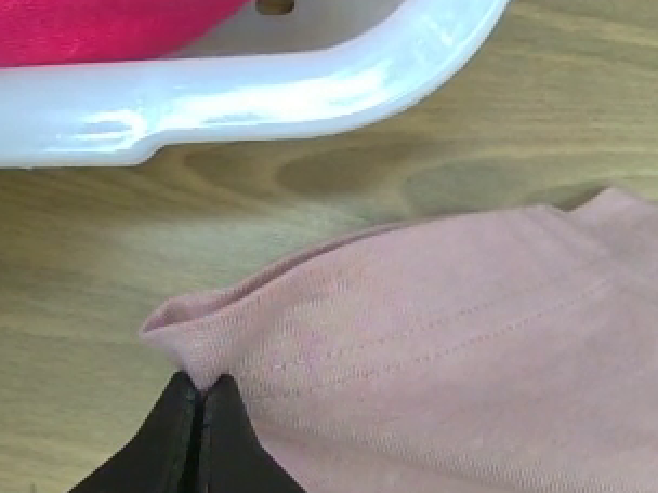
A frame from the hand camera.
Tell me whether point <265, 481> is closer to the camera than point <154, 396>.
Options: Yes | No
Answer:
Yes
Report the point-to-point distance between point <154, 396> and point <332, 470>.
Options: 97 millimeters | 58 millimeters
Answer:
58 millimeters
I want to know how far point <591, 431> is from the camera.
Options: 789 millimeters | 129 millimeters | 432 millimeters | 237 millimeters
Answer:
237 millimeters
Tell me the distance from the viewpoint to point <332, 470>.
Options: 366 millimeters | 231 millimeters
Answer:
231 millimeters
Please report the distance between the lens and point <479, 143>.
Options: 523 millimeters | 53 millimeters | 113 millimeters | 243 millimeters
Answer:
243 millimeters
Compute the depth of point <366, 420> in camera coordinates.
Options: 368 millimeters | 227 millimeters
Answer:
227 millimeters
